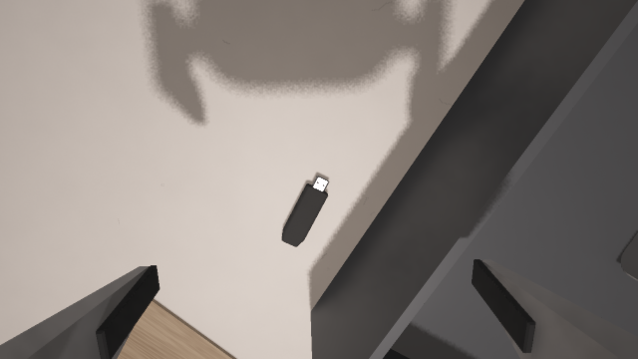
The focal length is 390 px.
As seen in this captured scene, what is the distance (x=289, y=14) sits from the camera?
204 millimetres

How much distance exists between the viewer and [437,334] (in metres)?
0.255

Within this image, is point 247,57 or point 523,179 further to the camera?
point 523,179

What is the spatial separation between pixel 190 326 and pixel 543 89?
23.2cm

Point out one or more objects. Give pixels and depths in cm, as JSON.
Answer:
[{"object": "plug", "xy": [305, 211], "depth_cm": 22.6}]

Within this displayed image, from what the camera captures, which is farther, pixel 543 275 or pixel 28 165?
pixel 543 275

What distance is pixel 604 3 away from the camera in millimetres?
142

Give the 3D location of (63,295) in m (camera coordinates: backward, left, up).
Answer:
(-0.240, 0.157, -0.071)

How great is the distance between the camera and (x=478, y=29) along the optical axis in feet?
0.687

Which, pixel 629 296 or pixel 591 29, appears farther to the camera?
pixel 629 296

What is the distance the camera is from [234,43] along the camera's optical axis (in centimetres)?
20.6

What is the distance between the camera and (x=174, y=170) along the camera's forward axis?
222mm

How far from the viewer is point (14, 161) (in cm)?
21.7

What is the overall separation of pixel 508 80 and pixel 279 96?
11.4 centimetres

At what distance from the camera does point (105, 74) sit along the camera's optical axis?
20.8 cm

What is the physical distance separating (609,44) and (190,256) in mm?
224

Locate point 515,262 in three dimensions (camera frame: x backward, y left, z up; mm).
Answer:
(-243, -123, -52)

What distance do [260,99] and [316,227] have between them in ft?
0.269
